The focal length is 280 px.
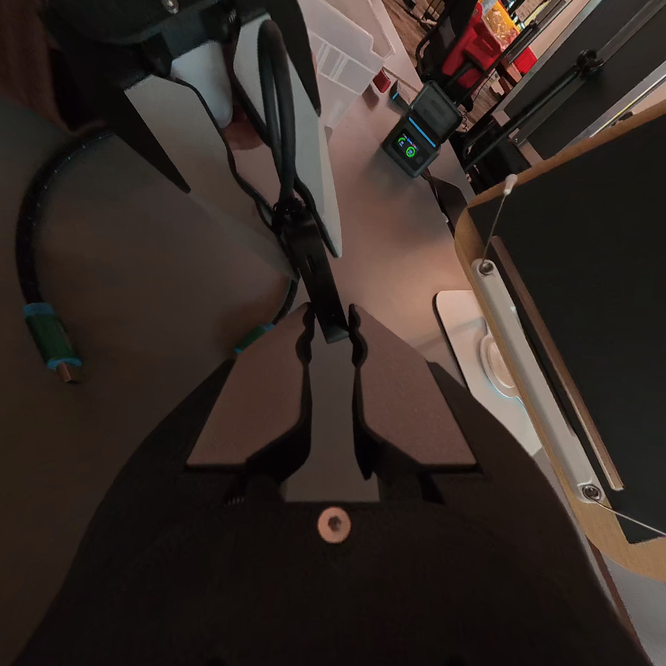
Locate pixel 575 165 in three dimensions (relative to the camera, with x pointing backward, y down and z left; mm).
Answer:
(-234, -140, -203)

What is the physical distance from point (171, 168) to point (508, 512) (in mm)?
164

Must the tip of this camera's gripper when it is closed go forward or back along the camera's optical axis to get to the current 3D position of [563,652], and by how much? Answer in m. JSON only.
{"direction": "back", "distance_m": 0.116}

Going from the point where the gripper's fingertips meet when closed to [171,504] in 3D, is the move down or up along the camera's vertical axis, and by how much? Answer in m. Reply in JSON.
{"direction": "down", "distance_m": 0.048}

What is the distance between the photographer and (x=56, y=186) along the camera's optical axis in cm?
17.1

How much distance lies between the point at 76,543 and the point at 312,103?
0.734ft

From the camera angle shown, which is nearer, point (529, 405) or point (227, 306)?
point (227, 306)

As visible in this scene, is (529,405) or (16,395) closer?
(16,395)

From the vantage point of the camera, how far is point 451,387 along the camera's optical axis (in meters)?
0.09

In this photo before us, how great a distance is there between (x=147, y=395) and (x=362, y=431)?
5.55 inches

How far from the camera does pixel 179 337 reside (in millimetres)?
178

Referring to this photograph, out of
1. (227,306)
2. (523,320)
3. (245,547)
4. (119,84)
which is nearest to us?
(245,547)

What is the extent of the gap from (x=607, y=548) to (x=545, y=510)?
0.852 ft

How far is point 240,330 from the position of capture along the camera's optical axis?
0.663 feet

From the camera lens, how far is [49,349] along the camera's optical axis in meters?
0.13

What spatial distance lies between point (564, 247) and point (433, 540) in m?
0.28

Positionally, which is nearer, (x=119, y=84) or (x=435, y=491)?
(x=435, y=491)

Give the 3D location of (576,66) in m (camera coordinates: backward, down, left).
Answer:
(-0.526, -0.503, -0.459)

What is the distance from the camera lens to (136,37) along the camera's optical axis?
0.352 feet

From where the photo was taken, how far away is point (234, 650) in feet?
0.12

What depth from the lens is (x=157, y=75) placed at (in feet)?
0.39

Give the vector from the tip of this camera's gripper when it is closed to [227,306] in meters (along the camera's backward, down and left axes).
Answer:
(-0.050, -0.005, 0.076)

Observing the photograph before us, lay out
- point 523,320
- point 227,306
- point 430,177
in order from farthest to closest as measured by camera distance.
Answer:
point 430,177 > point 523,320 > point 227,306

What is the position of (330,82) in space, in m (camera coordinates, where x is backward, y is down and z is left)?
(-0.310, -0.278, 0.003)

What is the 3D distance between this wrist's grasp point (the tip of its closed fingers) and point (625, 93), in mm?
745

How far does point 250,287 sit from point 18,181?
14.0cm

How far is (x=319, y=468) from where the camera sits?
0.20 metres
